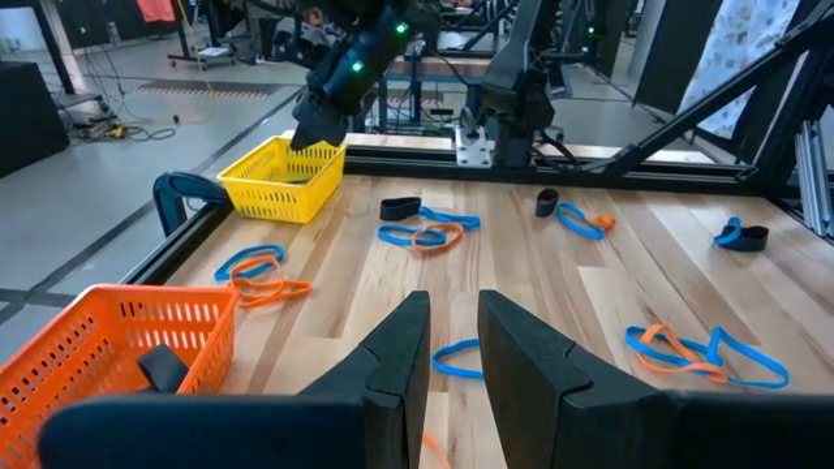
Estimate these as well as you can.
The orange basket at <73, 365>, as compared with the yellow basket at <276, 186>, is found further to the left in the image.
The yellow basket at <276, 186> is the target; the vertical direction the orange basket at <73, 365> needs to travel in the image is up.
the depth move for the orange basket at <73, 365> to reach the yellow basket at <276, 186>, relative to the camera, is farther
